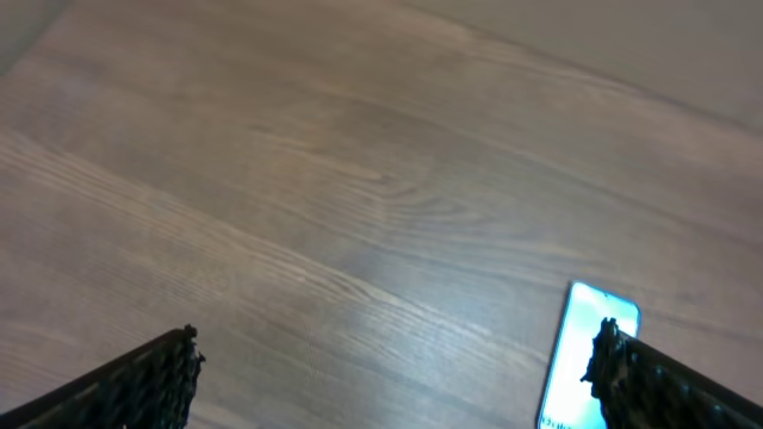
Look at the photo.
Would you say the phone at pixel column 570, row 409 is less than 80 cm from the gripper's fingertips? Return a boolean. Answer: true
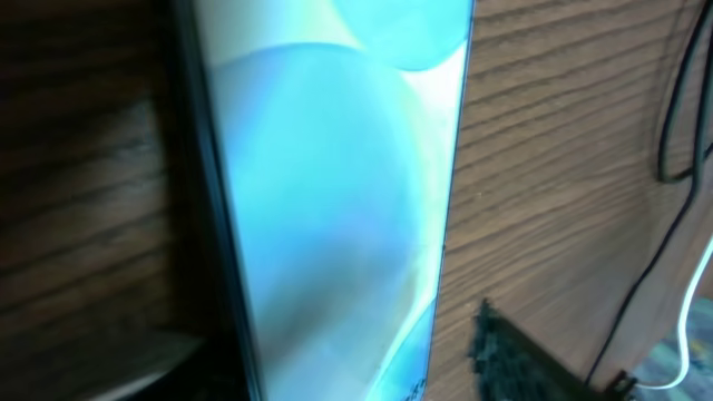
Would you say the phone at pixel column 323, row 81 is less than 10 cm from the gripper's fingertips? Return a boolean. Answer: true
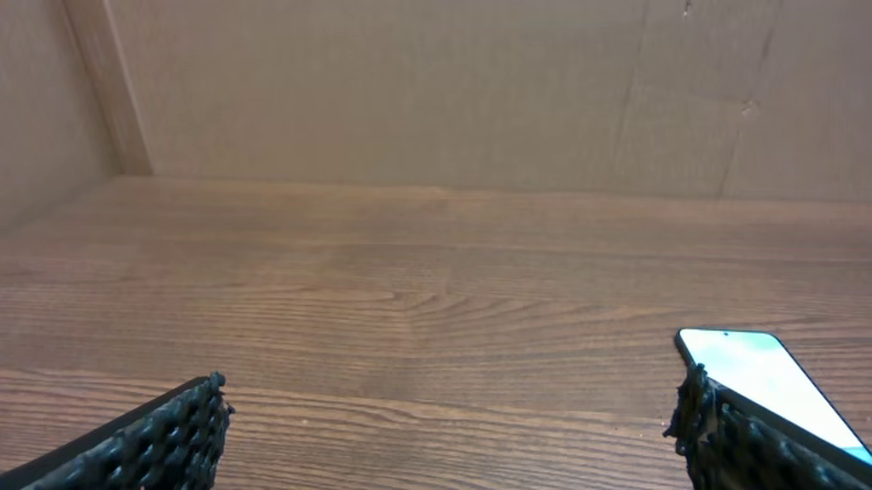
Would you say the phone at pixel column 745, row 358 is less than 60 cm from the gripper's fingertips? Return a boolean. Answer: true
